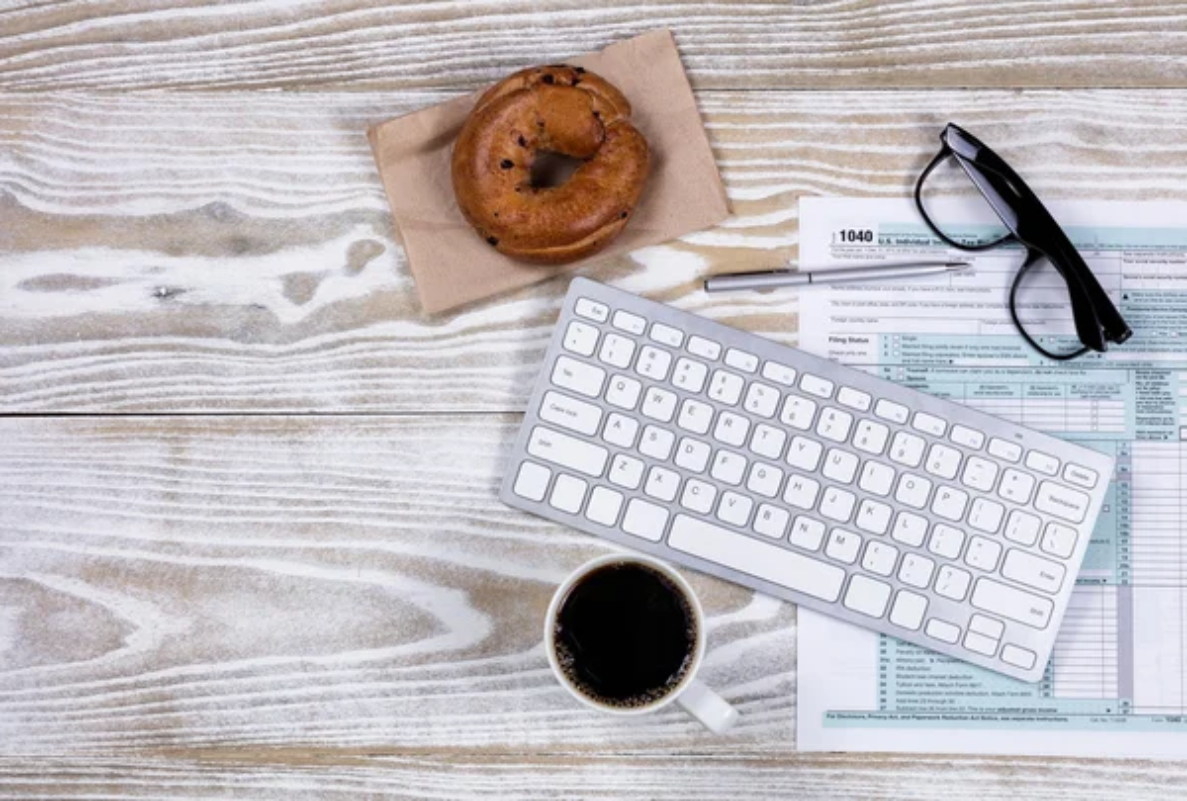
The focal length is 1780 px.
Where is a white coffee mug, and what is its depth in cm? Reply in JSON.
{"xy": [677, 693], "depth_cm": 84.5}
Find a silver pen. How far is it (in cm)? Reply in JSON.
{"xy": [827, 275], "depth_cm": 89.7}
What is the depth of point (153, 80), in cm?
91.3
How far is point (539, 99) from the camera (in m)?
0.867
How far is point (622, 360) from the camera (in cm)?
88.8
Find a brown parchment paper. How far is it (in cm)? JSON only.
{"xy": [475, 260], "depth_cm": 89.8}
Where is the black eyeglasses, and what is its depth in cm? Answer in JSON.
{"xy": [1031, 238], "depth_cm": 88.5}
